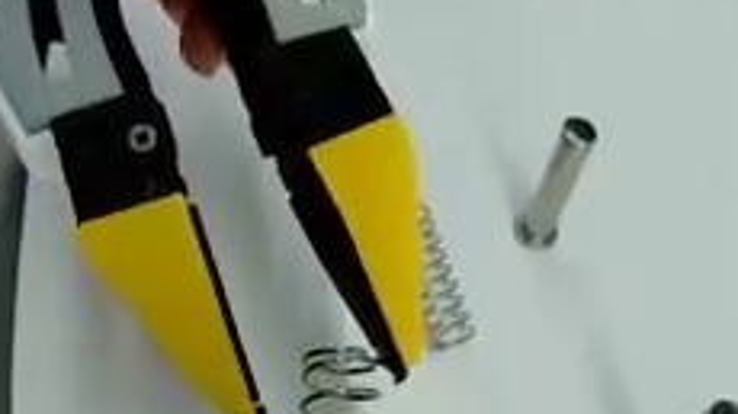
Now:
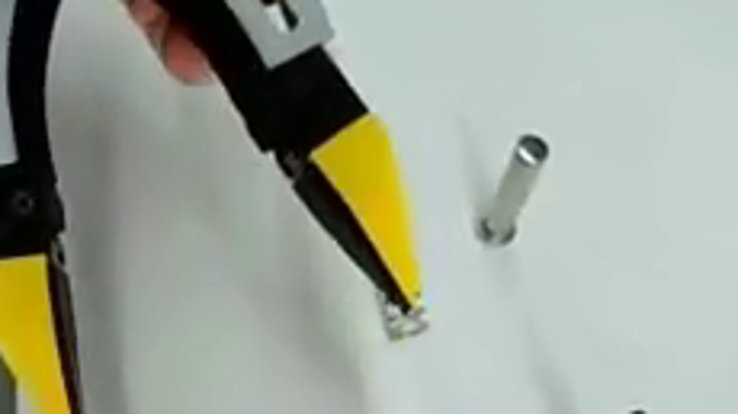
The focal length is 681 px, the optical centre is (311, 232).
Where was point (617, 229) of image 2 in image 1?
[660, 228]
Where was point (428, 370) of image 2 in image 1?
[474, 380]
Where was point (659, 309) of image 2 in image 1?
[711, 308]
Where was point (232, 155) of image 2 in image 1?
[249, 164]
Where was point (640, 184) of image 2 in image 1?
[678, 182]
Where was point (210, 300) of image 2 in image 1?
hidden
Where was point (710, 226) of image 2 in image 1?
out of view
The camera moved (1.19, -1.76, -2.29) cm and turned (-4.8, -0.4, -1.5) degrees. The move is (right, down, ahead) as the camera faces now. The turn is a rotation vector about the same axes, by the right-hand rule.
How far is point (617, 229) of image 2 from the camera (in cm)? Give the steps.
Match in image 1: (660, 228)
Lens distortion: too large to triangulate
Depth ≈ 26.7 cm
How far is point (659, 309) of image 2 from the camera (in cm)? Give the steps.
Match in image 1: (711, 308)
Lens distortion: too large to triangulate
Depth ≈ 24.8 cm
